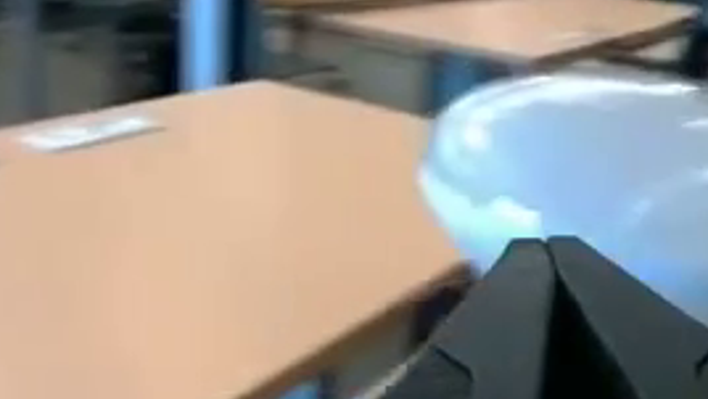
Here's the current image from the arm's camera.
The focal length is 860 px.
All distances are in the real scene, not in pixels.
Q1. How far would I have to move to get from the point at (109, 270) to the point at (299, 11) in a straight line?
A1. Straight line: 1.66m.

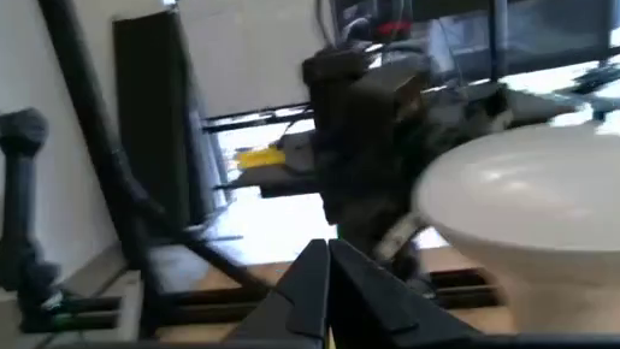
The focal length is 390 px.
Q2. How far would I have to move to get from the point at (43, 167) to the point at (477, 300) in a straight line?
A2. Straight line: 2.82m.

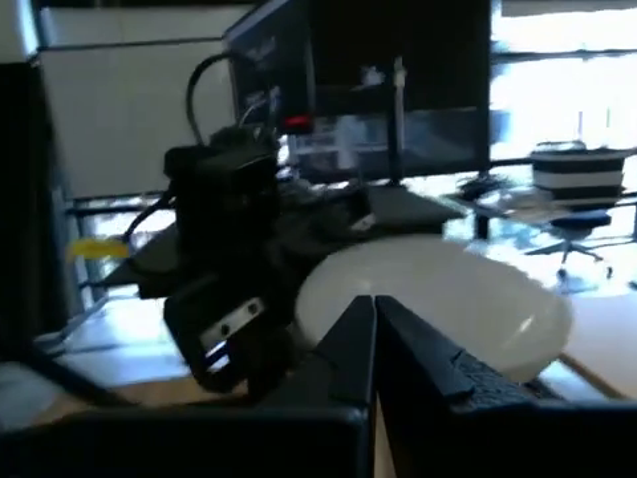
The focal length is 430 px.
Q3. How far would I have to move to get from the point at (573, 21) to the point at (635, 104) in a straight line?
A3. Straight line: 0.84m.

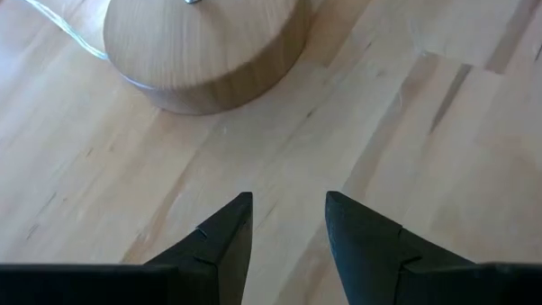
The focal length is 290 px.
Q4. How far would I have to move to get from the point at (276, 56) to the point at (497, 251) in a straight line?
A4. Straight line: 0.15m.

